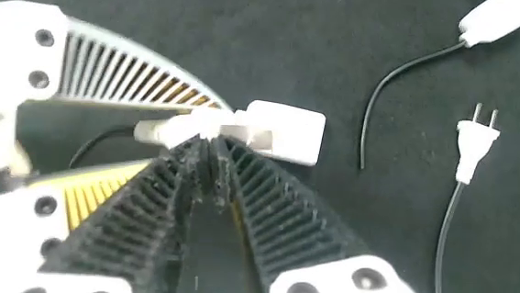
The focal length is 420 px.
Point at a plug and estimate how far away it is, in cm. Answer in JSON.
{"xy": [477, 137], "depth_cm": 29.3}
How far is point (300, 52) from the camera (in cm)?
29.0
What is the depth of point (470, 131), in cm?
29.3
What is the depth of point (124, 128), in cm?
27.0
